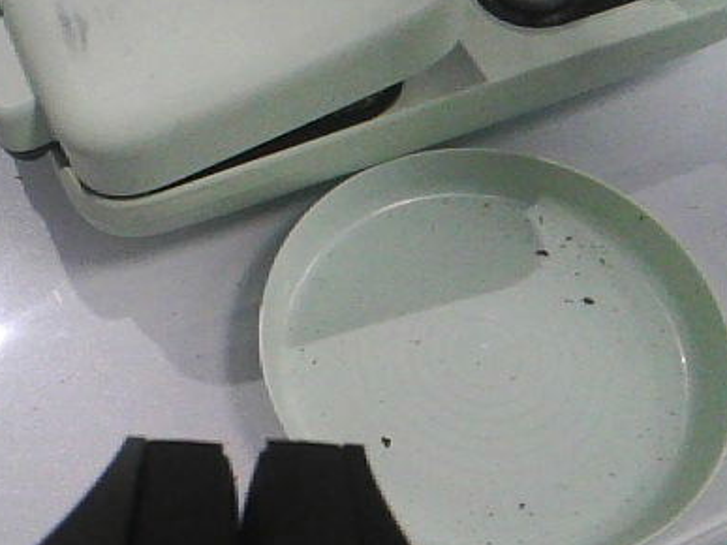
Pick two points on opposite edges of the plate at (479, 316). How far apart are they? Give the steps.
Real size ≈ 18.6 cm
Opposite edges: (323, 198), (682, 510)
Apparent size = sqrt((682 - 323)^2 + (510 - 198)^2) = 476 px
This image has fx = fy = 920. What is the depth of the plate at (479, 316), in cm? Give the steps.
Depth = focal length * real size / apparent size = 920 * 18.6 / 476 = 35.9 cm
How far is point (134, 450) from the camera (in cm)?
11.1
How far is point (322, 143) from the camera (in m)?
0.37
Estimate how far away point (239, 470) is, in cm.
37.0
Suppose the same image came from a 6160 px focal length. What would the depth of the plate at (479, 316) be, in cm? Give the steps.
Depth = focal length * real size / apparent size = 6160 * 18.6 / 476 = 240.7 cm
